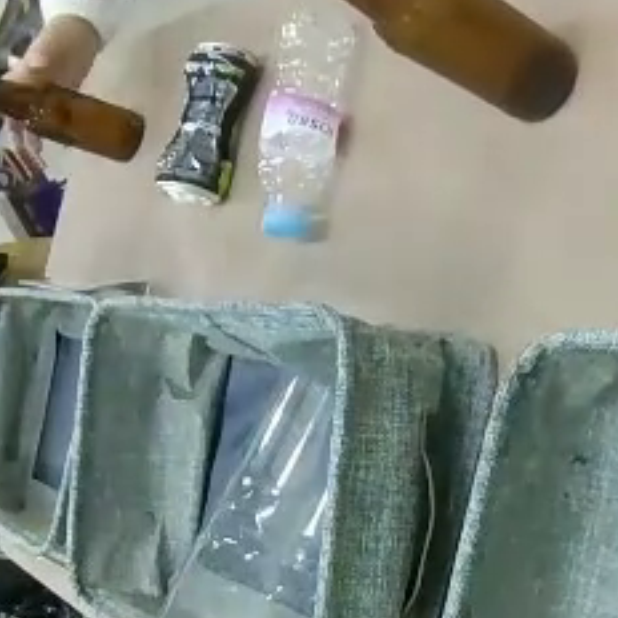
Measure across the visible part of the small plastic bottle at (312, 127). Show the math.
Physical span ≈ 5.3 cm
Opposite edges: (265, 119), (339, 132)
Span in pixels = √((339 - 265)² + (132 - 119)²) = 75 px
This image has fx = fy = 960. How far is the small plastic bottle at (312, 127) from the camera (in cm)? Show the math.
Depth = focal length × physical span / span in pixels = 960 × 5.3 / 75 = 67.8 cm
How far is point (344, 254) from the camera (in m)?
0.65
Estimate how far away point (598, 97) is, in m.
0.51
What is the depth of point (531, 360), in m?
0.40
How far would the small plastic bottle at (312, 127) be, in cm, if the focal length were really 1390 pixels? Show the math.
Depth = focal length × physical span / span in pixels = 1390 × 5.3 / 75 = 98.2 cm
